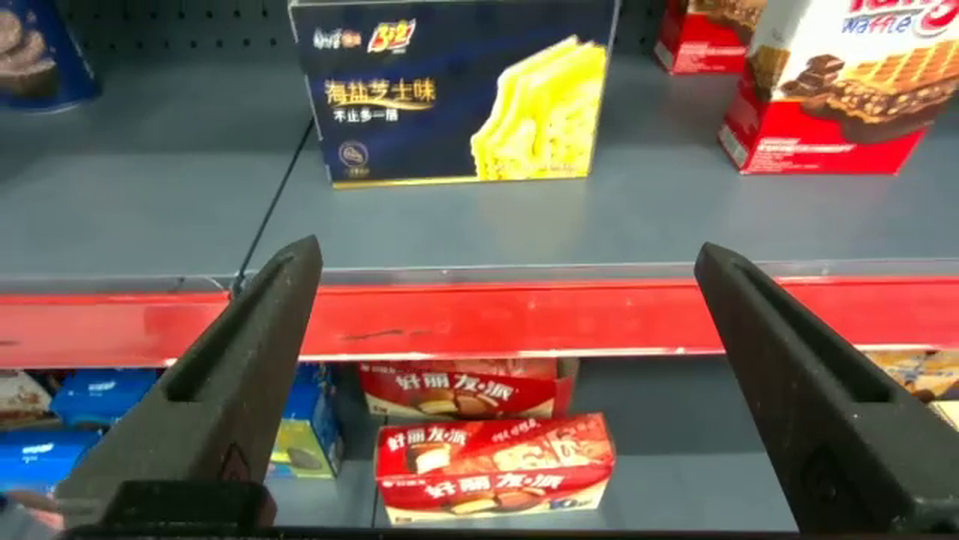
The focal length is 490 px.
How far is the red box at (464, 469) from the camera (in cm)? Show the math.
True size ≈ 24.5 cm
Edges: (375, 477), (615, 458)
Size in pixels = √((615 − 375)² + (477 − 458)²) = 241 px
Depth = focal length × true size / size in pixels = 490 × 24.5 / 241 = 49.8 cm
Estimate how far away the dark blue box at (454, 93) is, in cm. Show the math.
True size ≈ 16.6 cm
Edges: (307, 93), (603, 93)
Size in pixels = 603 − 307 = 296 px
Depth = focal length × true size / size in pixels = 490 × 16.6 / 296 = 27.5 cm
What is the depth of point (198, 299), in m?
0.247
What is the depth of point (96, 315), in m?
0.247
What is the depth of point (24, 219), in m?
0.283
